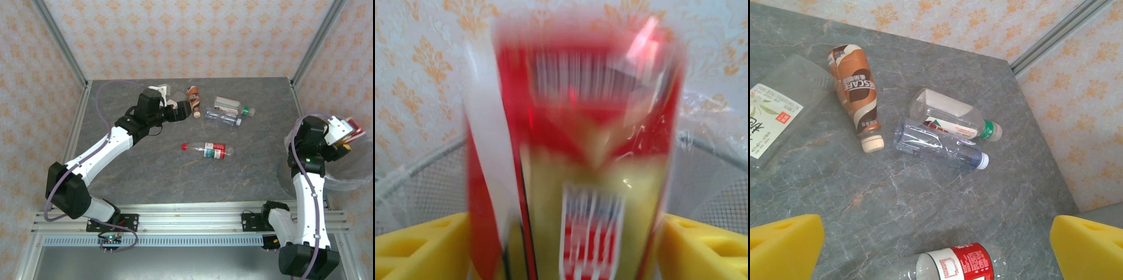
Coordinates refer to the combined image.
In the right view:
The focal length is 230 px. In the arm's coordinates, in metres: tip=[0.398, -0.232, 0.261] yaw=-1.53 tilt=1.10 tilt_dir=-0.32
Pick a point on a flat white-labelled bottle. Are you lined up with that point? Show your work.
Flat white-labelled bottle: at (776, 111)
Where the gripper would land if it went straight down: (825, 258)
Offset right in the picture ~ -0.095 m
Offset up in the picture ~ 0.147 m
Picture right, in the arm's axes = (cos(yaw), sin(yaw)) = (cos(-1.53), sin(-1.53)) = (0.041, -0.999)
Picture up, in the arm's axes = (-sin(yaw), cos(yaw)) = (0.999, 0.041)
Move = offset right * picture right + offset up * picture up = -0.095 * (0.041, -0.999) + 0.147 * (0.999, 0.041) = (0.143, 0.101) m
Target = tip + move = (0.398, -0.232) + (0.143, 0.101) = (0.541, -0.131) m
Length of the move = sqrt(0.143**2 + 0.101**2) = 0.175 m
Lined up (within 0.02 m)? 0.175 >= 0.02, so no
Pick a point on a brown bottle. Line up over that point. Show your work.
Brown bottle: at (856, 87)
Where the gripper would land if it went straight down: (825, 258)
Offset right in the picture ~ -0.016 m, ignoring height (the point only appears right of the landing spot because of the viewpoint)
Offset up in the picture ~ 0.219 m
Picture right, in the arm's axes = (cos(yaw), sin(yaw)) = (cos(-1.53), sin(-1.53)) = (0.041, -0.999)
Picture up, in the arm's axes = (-sin(yaw), cos(yaw)) = (0.999, 0.041)
Move = offset right * picture right + offset up * picture up = -0.016 * (0.041, -0.999) + 0.219 * (0.999, 0.041) = (0.218, 0.025) m
Target = tip + move = (0.398, -0.232) + (0.218, 0.025) = (0.616, -0.207) m
Length of the move = sqrt(0.218**2 + 0.025**2) = 0.219 m
Lined up before moving (within 0.02 m)? 0.219 >= 0.02, so no
